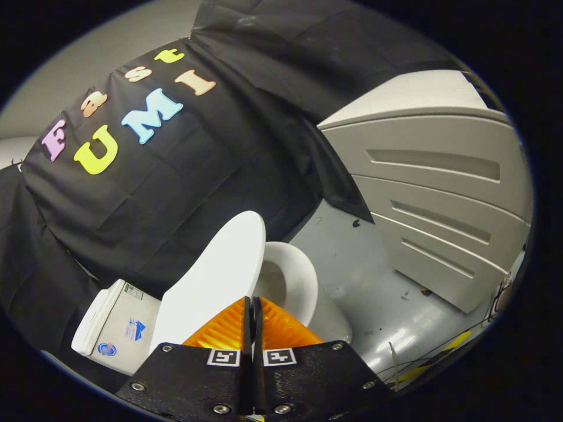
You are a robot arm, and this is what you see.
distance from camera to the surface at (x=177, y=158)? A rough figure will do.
97 cm
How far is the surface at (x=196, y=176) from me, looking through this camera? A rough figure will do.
102 cm
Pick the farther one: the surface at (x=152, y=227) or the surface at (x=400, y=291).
the surface at (x=152, y=227)
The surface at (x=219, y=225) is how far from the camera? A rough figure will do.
109 cm
